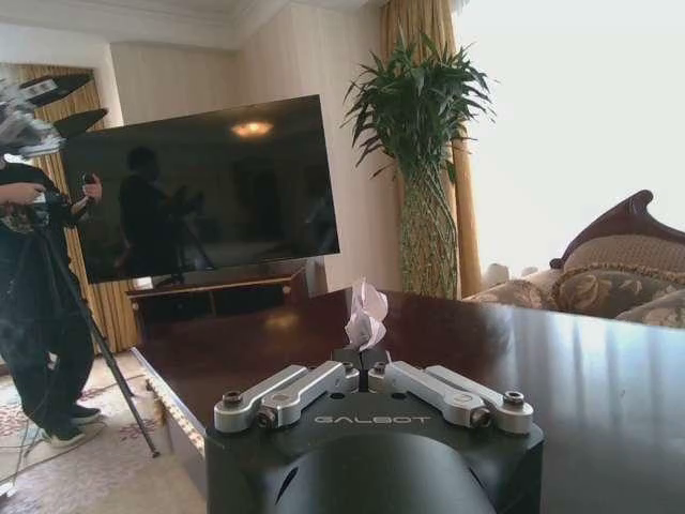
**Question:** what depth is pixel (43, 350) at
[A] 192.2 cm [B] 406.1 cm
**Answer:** A

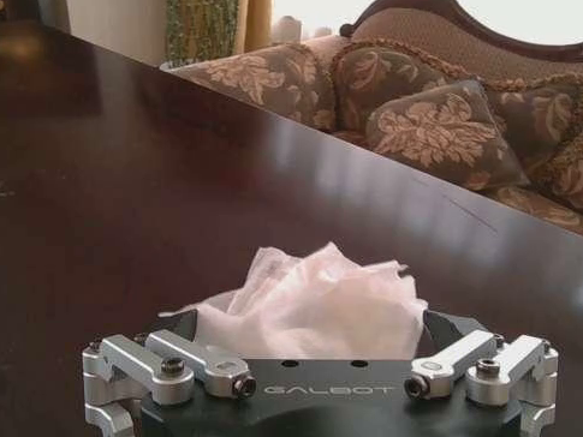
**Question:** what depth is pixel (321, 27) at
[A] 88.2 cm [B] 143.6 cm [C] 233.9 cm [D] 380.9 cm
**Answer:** C

